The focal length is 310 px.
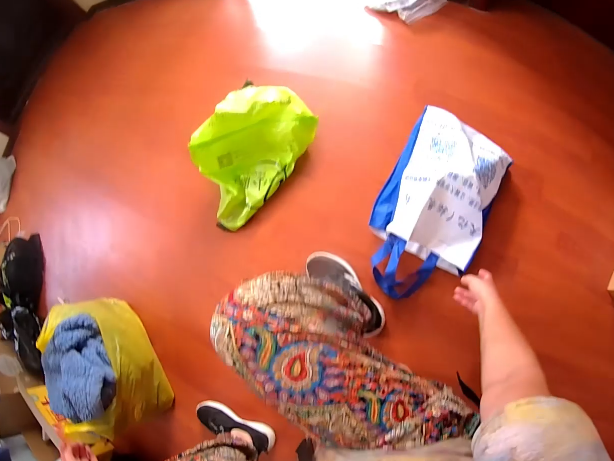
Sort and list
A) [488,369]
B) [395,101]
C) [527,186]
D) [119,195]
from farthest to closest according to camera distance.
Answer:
[119,195] → [395,101] → [527,186] → [488,369]

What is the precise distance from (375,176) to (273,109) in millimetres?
315

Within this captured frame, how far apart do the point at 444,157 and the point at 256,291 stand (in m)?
0.53

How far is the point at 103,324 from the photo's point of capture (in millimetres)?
580

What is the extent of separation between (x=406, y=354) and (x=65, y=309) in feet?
2.61

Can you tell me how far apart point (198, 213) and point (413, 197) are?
0.56 m

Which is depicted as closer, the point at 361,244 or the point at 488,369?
the point at 488,369

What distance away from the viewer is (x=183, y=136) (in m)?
0.86

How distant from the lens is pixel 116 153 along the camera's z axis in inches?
36.04

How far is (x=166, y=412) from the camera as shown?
0.75 meters

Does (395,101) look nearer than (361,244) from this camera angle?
No

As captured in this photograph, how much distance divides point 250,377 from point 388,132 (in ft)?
2.31

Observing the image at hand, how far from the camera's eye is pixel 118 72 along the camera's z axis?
37.53 inches

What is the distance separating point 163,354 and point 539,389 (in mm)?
909

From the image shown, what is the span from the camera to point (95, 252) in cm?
92.0

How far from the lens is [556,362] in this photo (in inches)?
22.98

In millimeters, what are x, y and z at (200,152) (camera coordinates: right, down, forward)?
(-278, -205, 751)

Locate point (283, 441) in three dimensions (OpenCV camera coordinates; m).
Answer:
(-0.075, 0.544, 0.669)

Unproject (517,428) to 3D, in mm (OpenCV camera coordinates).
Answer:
(147, 138, 146)

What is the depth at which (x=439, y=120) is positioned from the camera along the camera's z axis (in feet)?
2.20

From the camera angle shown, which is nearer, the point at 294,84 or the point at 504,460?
the point at 504,460

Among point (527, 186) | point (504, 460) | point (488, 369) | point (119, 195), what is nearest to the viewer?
point (504, 460)

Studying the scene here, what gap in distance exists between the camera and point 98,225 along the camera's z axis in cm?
91.5
